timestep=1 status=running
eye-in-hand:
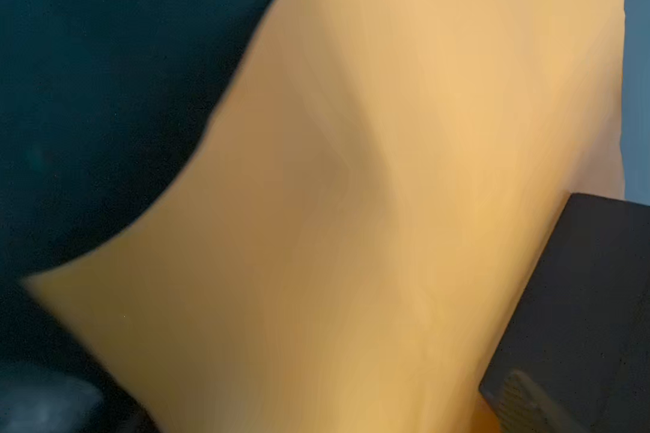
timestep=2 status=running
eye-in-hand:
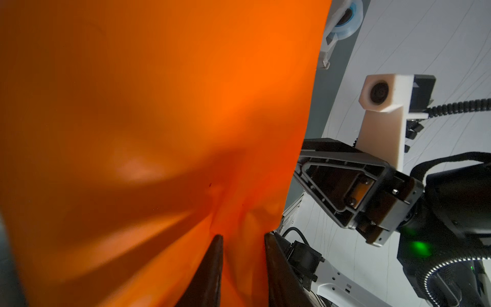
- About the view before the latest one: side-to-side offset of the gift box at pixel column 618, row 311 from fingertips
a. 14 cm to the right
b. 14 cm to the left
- a. 14 cm to the right
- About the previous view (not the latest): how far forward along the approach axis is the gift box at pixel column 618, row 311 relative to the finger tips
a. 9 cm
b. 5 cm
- a. 9 cm
